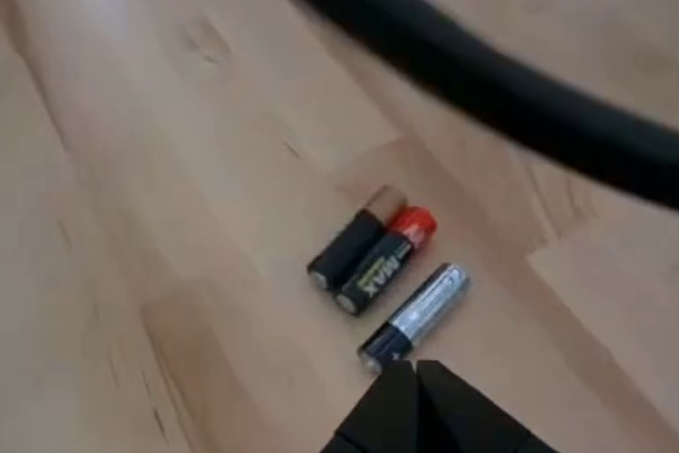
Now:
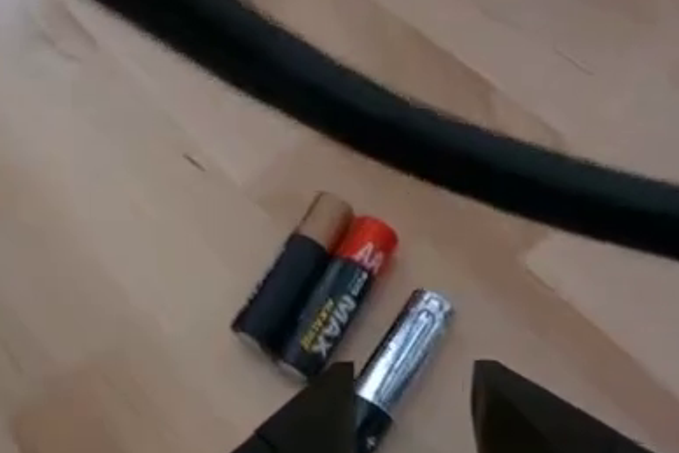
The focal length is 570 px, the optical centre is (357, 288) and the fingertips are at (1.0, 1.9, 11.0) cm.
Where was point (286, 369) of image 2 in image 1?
[342, 300]
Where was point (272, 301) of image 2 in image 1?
[339, 254]
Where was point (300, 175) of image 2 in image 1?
[370, 171]
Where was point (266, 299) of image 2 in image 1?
[335, 252]
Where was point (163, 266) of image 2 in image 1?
[261, 219]
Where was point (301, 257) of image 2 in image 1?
[365, 227]
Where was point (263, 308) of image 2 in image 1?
[332, 257]
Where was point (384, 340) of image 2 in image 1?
[416, 291]
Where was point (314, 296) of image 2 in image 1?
[370, 254]
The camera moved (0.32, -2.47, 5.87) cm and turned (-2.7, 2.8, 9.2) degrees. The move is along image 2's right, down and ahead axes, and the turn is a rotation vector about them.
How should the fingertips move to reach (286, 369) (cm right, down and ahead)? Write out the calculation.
In image 1: (342, 300)
Lens distortion: small
Corrected for the turn = (342, 300) rotated by (2.7, -2.8, -9.2) degrees = (314, 278)
Parallax in y = 278 − 369 = -91 px
Pixels from centre = 278 − 288 = -10 px
Depth = (focal length × move down − pixels from centre × move ahead) ÷ parallax = (570 × (-2.47) − (-10) × 5.87) ÷ (-91) = (-1407.9 − (-58.7)) ÷ (-91) = -1349.2 ÷ (-91) = 14.8 cm
Right of the camera = (x − centre x) × depth ÷ focal length = (286 − 357) × 14.8 ÷ 570 = -1.8 cm
Down from the camera = (y − centre y) × depth ÷ focal length = (369 − 288) × 14.8 ÷ 570 = 2.1 cm
Offset = (right, down, depth) − fingertips = (-1.8, 2.1, 14.8) − (1.0, 1.9, 11.0) = (-2.8, 0.2, 3.8) cm
Would closing now pinch that exact spot? no
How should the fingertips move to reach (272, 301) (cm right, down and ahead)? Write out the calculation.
In image 1: (339, 254)
Lens distortion: small
Corrected for the turn = (339, 254) rotated by (2.7, -2.8, -9.2) degrees = (304, 233)
Parallax in y = 233 − 301 = -68 px
Pixels from centre = 233 − 288 = -55 px
Depth = (focal length × move down − pixels from centre × move ahead) ÷ parallax = (570 × (-2.47) − (-55) × 5.87) ÷ (-68) = (-1407.9 − (-322.85)) ÷ (-68) = -1085.05 ÷ (-68) = 16.0 cm
Right of the camera = (x − centre x) × depth ÷ focal length = (272 − 357) × 16.0 ÷ 570 = -2.4 cm
Down from the camera = (y − centre y) × depth ÷ focal length = (301 − 288) × 16.0 ÷ 570 = 0.4 cm
Offset = (right, down, depth) − fingertips = (-2.4, 0.4, 16.0) − (1.0, 1.9, 11.0) = (-3.4, -1.5, 5.0) cm
Would closing now pinch that exact spot? no
